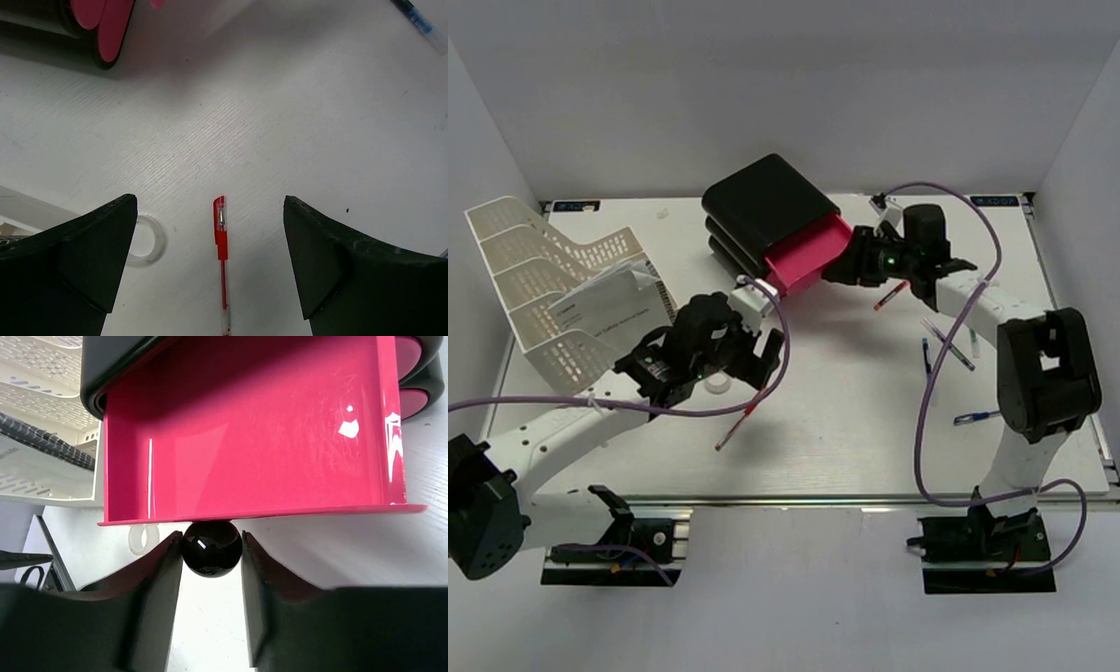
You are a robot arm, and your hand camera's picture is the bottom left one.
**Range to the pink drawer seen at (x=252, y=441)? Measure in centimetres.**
Roughly 15.1 centimetres.

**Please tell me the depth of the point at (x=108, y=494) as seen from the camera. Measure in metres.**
Roughly 0.179 metres.

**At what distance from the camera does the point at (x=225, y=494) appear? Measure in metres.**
Close to 0.163 metres.

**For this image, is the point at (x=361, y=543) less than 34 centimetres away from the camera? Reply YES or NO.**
YES

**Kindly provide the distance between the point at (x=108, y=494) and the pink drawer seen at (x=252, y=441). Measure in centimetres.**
Just about 10.0 centimetres.

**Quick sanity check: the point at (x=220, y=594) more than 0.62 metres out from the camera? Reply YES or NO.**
NO

